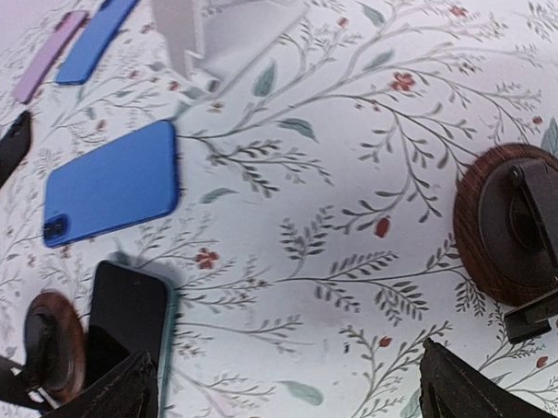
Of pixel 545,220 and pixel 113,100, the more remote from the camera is pixel 113,100.
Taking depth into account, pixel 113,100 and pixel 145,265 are 15.1 centimeters apart.
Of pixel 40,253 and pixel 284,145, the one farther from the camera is pixel 40,253.
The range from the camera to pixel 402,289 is 15.0 centimeters.
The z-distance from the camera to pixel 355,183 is 16.9 centimeters.
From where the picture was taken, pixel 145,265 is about 19.1 centimeters away.
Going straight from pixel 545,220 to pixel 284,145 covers 14.9 centimeters.
